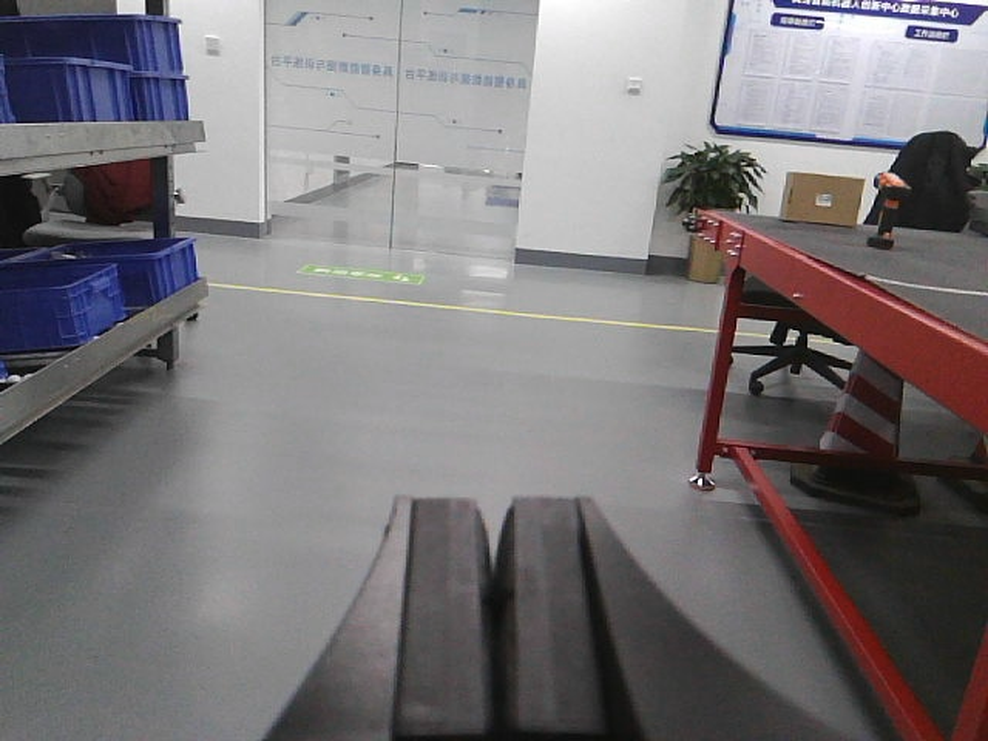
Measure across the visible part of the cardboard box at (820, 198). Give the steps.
Physical size ≈ 25.0 cm
Endpoints: (783, 195), (860, 202)
Size in the image = √((860 - 783)² + (202 - 195)²) = 77 px
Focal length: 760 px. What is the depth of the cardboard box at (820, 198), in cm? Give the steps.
Distance from the camera = focal length × physical size / size in the image = 760 × 25.0 / 77 = 246.8 cm
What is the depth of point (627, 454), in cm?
245.9
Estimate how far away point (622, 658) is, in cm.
7.9
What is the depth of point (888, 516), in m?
2.204
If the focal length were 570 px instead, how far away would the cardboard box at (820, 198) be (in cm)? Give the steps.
Distance from the camera = focal length × physical size / size in the image = 570 × 25.0 / 77 = 185.1 cm
